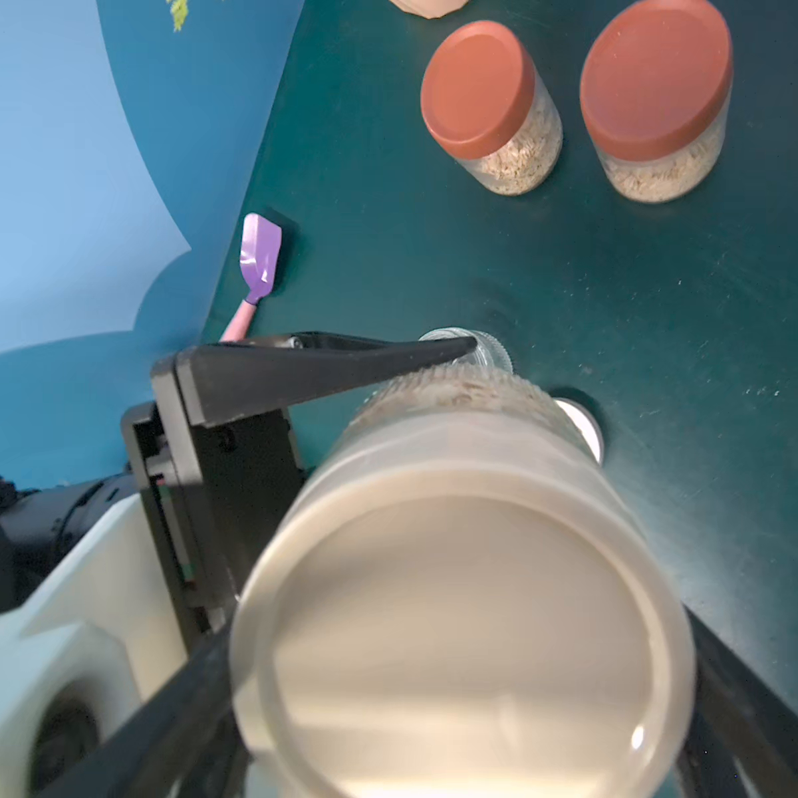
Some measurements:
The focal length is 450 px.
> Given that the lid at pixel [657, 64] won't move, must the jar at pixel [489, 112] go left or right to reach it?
right
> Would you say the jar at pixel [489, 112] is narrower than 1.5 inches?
no
